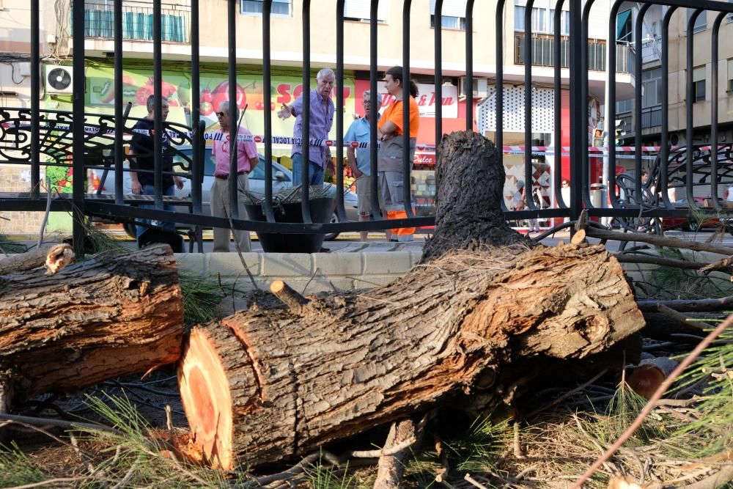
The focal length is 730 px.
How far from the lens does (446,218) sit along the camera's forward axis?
333 centimetres

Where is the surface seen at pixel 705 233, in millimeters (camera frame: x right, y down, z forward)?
(2228, -72, 4793)

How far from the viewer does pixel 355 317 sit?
2.36 m

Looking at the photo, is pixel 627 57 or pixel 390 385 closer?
pixel 390 385

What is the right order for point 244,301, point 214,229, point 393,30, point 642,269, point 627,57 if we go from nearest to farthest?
point 244,301, point 642,269, point 214,229, point 393,30, point 627,57

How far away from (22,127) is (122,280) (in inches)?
113

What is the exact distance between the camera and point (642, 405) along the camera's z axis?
2.54 m

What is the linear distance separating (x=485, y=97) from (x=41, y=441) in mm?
20017

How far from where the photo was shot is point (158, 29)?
3.57m

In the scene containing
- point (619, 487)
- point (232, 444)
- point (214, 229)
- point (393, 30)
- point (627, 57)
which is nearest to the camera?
point (619, 487)

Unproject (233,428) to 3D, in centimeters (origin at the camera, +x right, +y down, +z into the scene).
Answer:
(-38, 53, 211)

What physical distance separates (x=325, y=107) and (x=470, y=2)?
2.76 meters

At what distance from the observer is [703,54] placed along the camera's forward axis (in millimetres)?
29125

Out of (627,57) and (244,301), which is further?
(627,57)

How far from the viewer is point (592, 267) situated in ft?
7.20

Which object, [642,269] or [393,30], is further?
[393,30]

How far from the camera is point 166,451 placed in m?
2.19

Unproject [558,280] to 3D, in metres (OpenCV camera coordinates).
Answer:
(0.58, 0.11, 2.21)

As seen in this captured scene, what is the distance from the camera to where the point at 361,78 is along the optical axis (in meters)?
20.2

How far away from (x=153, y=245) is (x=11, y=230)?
482cm

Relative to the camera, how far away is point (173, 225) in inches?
191

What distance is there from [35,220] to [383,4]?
727 inches

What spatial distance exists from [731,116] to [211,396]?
3141cm
